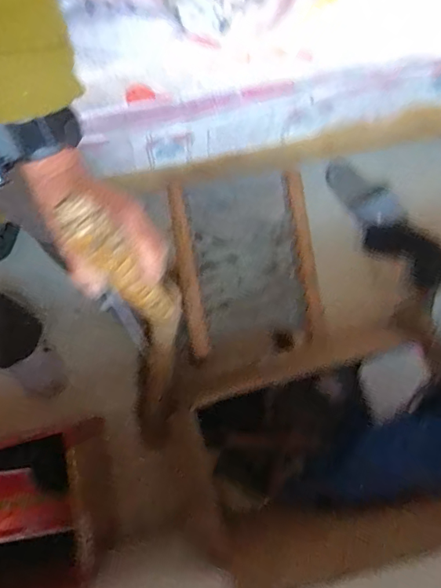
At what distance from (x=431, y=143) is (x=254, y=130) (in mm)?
684

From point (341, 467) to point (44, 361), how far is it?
666 millimetres

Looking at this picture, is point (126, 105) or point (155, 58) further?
point (126, 105)

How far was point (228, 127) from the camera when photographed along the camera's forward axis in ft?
2.586

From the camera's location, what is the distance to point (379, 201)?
1.106 meters

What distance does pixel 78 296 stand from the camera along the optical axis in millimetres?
1066

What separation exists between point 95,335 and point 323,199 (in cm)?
67.8

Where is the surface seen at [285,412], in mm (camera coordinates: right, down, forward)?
(129, 235, 911)

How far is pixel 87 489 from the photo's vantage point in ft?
3.384

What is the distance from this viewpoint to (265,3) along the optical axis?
0.569 metres

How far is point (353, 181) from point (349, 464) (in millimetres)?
676

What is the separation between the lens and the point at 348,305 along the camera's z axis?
977 millimetres

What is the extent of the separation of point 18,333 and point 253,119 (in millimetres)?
632

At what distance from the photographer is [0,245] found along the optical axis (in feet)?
3.447

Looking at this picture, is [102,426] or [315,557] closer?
[315,557]

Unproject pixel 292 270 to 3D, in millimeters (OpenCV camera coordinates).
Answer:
(126, -42, 789)

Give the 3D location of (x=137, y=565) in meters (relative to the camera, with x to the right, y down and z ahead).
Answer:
(-0.167, 0.541, 0.916)

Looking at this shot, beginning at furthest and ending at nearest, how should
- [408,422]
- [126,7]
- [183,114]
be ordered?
[408,422], [183,114], [126,7]

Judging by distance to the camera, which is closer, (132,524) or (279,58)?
(279,58)

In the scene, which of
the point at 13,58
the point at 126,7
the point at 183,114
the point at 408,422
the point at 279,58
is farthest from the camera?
the point at 408,422

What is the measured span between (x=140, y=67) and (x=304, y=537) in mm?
729

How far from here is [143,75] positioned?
1.964ft

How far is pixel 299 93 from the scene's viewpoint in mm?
736
